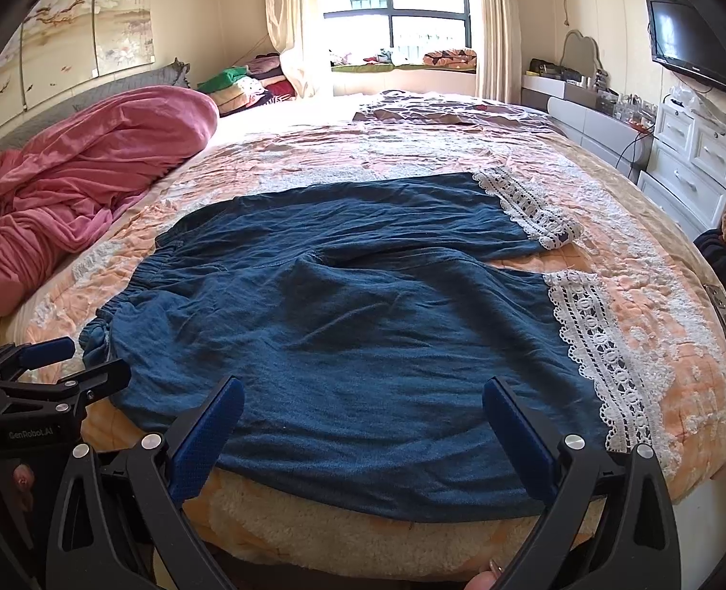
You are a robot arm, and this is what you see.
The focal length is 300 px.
Q1. Which is the closer of the two, point x=386, y=456 or point x=383, y=191?
A1. point x=386, y=456

Q2. quick check: point x=345, y=360 or point x=117, y=291 closer to cam?
A2. point x=345, y=360

Q3. Depth of point x=343, y=230 from the viewer (centimeters)?
A3. 31.2

Q4. Is point x=224, y=145 nearer to the point the photo was taken from than point x=167, y=128?
A4. No

